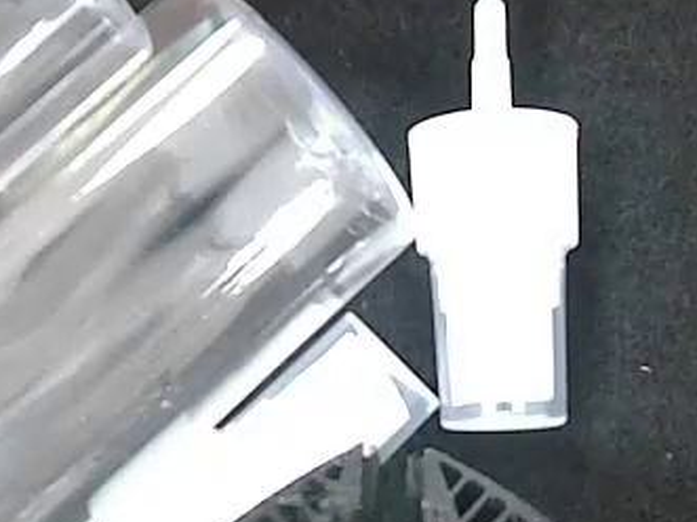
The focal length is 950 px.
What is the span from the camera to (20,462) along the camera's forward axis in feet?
0.447

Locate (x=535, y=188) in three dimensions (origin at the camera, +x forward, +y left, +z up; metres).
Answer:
(0.130, -0.026, 0.010)

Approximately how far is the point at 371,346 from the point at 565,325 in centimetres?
2.8

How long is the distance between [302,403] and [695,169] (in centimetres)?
6.8

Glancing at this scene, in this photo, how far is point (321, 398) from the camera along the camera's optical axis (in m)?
0.133

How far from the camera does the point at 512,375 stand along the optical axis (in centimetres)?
13.1

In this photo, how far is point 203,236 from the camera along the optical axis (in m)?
0.136

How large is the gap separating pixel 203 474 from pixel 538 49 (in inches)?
3.15

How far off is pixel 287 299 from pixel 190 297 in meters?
0.013

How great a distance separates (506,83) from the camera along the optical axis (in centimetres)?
14.3

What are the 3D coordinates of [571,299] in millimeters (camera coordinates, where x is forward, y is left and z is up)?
(140, -33, -6)

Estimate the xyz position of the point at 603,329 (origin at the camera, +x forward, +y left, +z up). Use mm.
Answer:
(139, -38, -10)

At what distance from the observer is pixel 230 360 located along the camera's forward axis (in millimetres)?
137

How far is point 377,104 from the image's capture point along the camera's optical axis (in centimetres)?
14.7

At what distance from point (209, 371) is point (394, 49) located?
0.183 ft

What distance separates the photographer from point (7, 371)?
136mm

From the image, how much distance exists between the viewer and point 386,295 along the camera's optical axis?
0.142 meters

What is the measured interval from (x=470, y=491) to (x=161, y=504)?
0.146ft
